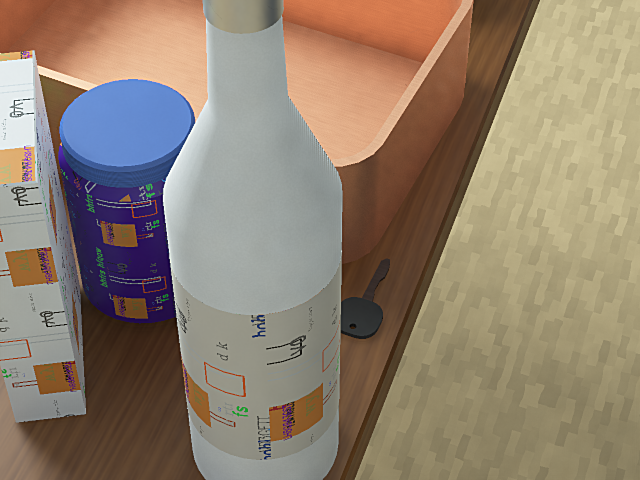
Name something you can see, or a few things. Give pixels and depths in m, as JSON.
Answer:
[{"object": "key", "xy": [364, 308], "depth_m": 0.794}]

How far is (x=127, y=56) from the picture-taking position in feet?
3.082

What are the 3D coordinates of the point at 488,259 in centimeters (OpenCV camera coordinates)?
(21.2, 2.4, 177.9)

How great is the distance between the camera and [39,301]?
2.221 feet

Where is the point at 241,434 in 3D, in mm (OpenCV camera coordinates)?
(-37, 92, 668)

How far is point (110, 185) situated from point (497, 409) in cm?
99.2

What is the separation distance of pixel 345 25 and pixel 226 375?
372 mm

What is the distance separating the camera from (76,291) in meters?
0.778

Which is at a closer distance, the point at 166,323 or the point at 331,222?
the point at 331,222

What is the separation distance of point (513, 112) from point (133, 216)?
4.280ft

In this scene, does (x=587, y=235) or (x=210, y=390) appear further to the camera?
(x=587, y=235)

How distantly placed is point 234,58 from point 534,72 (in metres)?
1.538

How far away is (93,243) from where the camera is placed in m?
0.744

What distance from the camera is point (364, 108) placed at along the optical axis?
2.970 feet

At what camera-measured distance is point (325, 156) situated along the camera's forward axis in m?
0.592

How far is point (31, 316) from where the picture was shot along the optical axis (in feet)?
2.245

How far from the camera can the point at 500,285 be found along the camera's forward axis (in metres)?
1.750

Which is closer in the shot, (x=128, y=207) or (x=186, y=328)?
(x=186, y=328)
